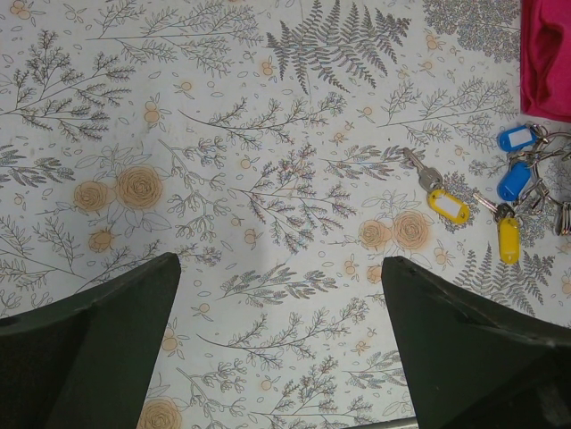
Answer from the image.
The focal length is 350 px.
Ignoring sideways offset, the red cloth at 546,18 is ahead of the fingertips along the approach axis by 13 inches.
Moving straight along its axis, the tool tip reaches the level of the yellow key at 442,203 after 6 inches.
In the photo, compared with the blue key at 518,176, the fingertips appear lower.
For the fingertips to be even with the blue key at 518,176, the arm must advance 7 inches.
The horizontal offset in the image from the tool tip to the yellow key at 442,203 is 6 inches right.
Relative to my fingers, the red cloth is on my right.
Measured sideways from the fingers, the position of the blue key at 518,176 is 10 inches right.
